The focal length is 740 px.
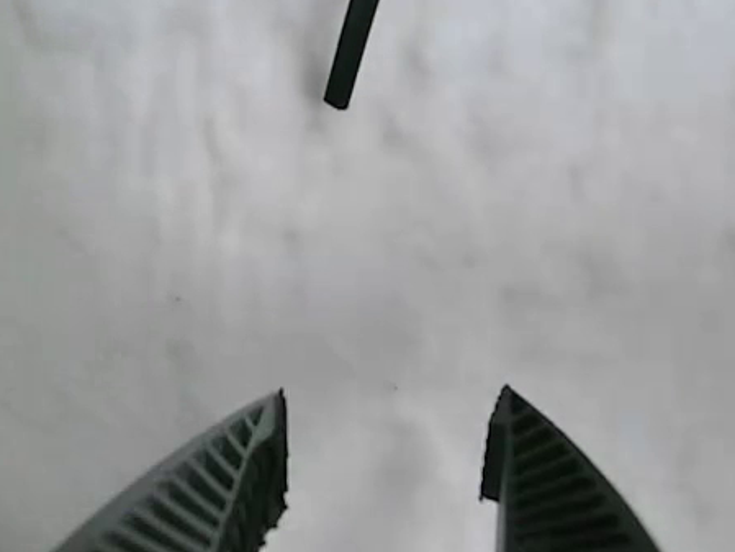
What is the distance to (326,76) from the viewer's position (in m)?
0.132

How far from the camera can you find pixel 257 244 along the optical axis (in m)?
0.138

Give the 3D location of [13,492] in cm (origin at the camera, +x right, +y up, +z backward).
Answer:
(-7.2, -4.4, -14.9)

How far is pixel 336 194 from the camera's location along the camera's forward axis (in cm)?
13.5

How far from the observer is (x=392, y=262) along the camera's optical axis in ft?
0.447

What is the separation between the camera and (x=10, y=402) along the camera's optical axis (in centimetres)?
14.6

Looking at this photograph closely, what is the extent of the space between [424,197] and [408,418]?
41mm

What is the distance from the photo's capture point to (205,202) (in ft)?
0.450

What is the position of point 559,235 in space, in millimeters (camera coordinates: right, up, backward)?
(33, 7, -133)

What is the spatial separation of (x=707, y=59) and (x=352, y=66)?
58 mm

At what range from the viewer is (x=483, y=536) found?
14.2 centimetres

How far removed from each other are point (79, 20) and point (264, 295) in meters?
0.061

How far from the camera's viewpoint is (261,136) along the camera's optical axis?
0.135 metres

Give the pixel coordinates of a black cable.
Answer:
(342, 92)

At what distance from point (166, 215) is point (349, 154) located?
0.036 meters
